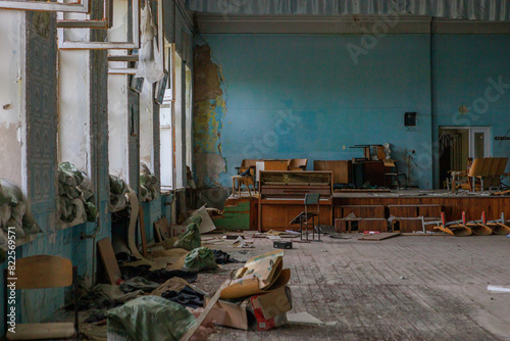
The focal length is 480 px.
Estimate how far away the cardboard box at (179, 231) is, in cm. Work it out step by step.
Opposite edges: (172, 228), (187, 228)
True size ≈ 27.9 cm
Size in the image = 187 − 172 = 15 px
Distance from the camera = focal length × true size ÷ size in the image = 480 × 27.9 ÷ 15 = 892.8 cm
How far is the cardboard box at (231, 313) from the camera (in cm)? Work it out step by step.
Opposite edges: (205, 318), (249, 319)
True size ≈ 33.6 cm
Size in the image = √((249 − 205)² + (319 − 318)²) = 44 px
Distance from the camera = focal length × true size ÷ size in the image = 480 × 33.6 ÷ 44 = 366.5 cm
